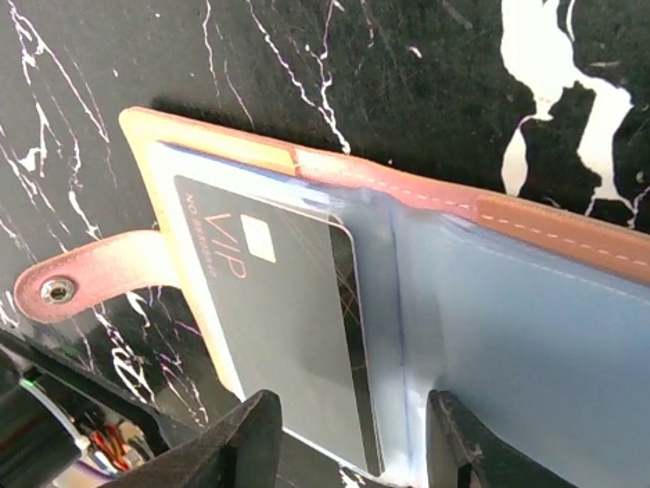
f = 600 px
How far are you from the black VIP card? Measure from the fingertips.
(A) 3cm
(B) 6cm
(C) 4cm
(C)
How long is a straight line from the fingertips to the card holder at <581, 325>?
(A) 7cm
(B) 11cm
(A)
